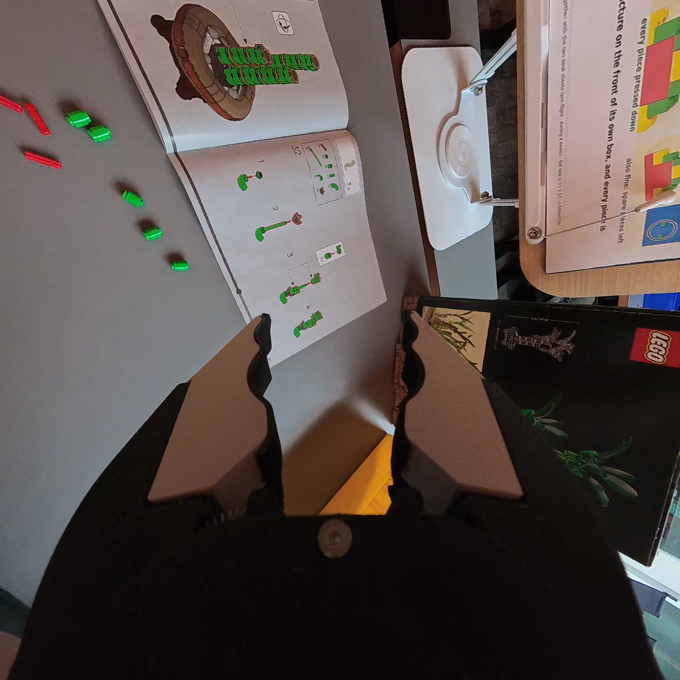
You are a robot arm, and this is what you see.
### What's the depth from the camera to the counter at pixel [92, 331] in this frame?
about 8.1 inches

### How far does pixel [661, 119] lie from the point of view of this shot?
about 8.5 inches

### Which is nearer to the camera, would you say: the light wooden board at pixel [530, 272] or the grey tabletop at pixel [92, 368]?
the grey tabletop

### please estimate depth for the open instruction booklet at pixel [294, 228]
about 11.0 inches

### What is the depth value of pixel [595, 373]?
about 9.1 inches

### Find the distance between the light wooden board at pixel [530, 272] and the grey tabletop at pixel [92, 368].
about 16.2 inches

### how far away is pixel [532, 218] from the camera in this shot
about 10.7 inches

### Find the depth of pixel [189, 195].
about 8.8 inches

